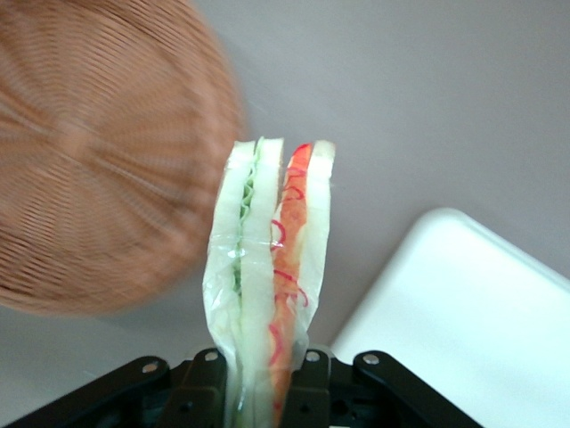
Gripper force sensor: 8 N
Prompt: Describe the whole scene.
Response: A black gripper is holding a sandwich in clear wrapping above a plain grey surface. A round brown woven object is at the upper left, and a white object with a rounded corner is at the lower right.

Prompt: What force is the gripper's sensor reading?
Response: The gripper force sensor reads 8 N.

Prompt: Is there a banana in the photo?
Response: No, there is no banana in the photo.

Prompt: Looking at this photo, what's the depth of the sandwich seen at (268,285), in cm?
Response: 13.6 centimeters

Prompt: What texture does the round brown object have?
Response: It has a woven, wicker-like texture with ridges running around it.

